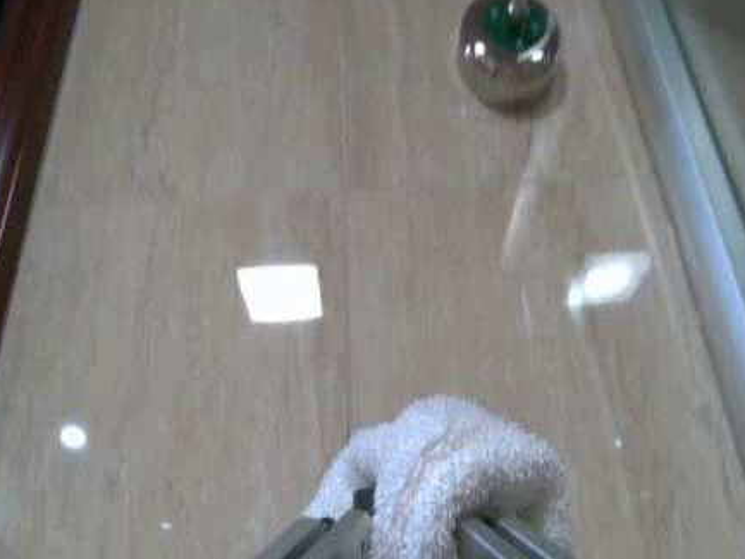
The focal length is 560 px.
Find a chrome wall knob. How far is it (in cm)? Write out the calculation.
Position in the image: (508, 45)
Edge pixels: (458, 47), (558, 47)
Size in the image = 558 - 458 = 100 px
True size ≈ 8.1 cm
Distance = focal length * true size / size in the image = 560 * 8.1 / 100 = 45.4 cm
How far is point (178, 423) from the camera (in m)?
0.351
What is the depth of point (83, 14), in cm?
50.7
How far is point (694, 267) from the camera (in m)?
0.388
